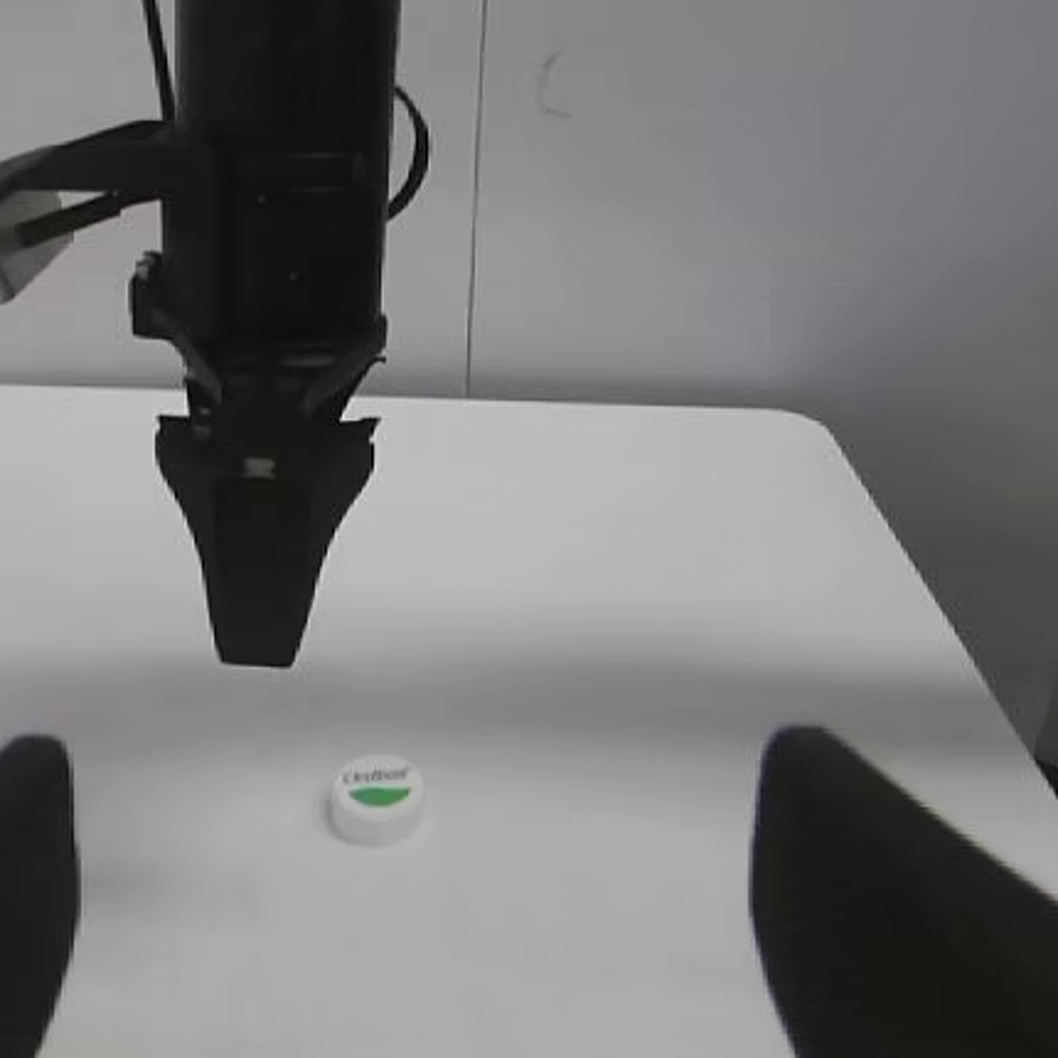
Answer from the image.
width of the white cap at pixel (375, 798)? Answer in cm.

Probably around 3.1 centimeters.

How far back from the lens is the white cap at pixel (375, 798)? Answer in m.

The white cap at pixel (375, 798) sits about 0.407 meters away.

